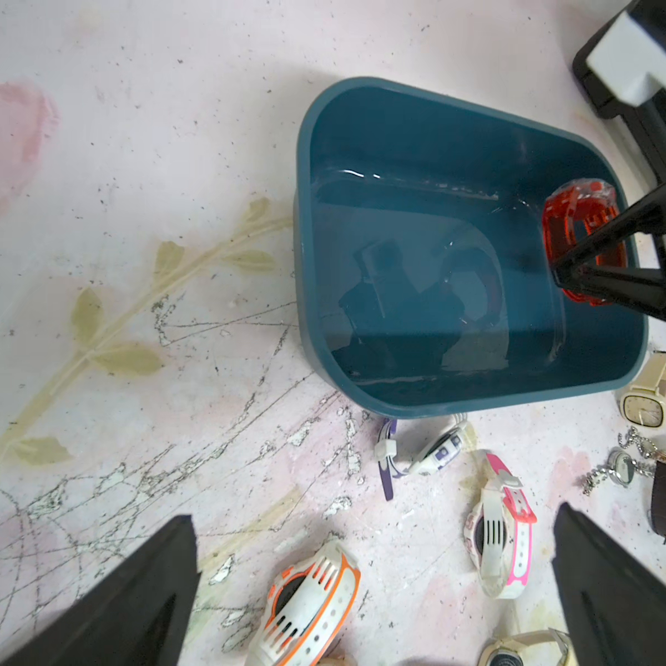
### Pulling a string tight with the orange-and-white watch at (312, 593) as the anchor and the pink-and-white watch at (501, 530) as the far end, which way does it stretch in the image, left or right?
right

### If someone pokes the right side of the orange-and-white watch at (312, 593) from the camera's perspective, does it slide closer or farther with respect to the pink-and-white watch at (501, 530)?
farther

